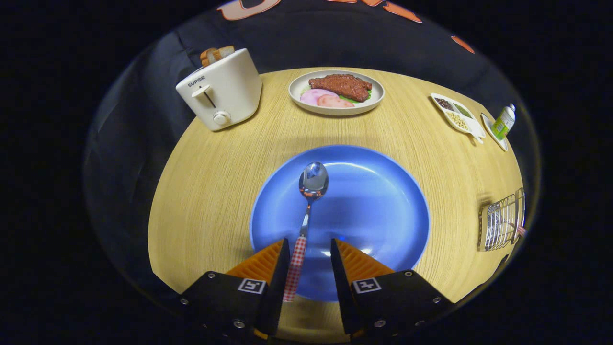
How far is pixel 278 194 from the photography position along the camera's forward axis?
18.4cm

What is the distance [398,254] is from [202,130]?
464 mm

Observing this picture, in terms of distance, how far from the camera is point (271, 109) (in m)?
0.290

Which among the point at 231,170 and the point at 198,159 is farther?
the point at 198,159

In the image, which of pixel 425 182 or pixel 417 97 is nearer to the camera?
pixel 425 182

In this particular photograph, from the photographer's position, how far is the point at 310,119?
0.853ft

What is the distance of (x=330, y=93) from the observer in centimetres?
26.6

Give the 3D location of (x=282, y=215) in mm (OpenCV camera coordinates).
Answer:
(-32, 50, 177)

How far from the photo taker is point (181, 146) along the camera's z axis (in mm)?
295

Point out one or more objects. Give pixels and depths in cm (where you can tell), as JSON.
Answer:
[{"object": "small bottle", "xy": [503, 122]}, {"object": "spoon", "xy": [306, 215], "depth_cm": 16.9}, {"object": "divided condiment dish", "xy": [457, 115]}, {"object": "white toaster", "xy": [221, 88], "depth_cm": 18.5}, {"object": "blue plate", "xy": [378, 201], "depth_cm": 17.1}, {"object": "wire cutlery holder", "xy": [500, 222]}]

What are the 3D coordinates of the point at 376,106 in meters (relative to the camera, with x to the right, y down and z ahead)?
(0.119, -0.151, 0.238)

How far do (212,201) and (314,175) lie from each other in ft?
0.549

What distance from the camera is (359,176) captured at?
7.39 inches

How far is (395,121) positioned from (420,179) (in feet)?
0.427

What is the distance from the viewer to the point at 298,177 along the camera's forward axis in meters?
0.193

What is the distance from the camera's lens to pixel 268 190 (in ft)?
0.575

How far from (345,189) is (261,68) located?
69.9 centimetres

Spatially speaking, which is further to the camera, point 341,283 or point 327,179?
point 327,179
